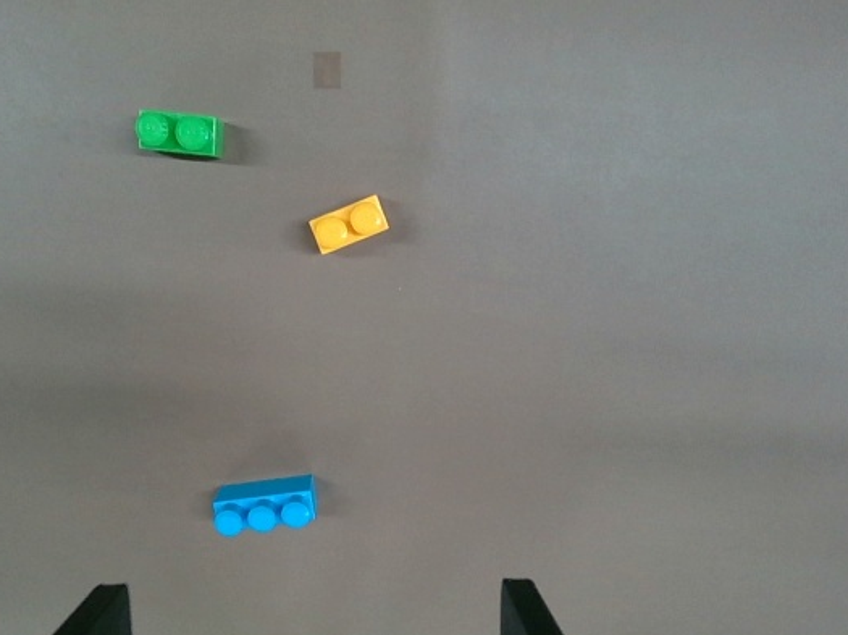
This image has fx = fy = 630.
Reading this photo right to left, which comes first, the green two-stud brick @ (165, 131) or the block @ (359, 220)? the block
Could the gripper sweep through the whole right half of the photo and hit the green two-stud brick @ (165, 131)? no
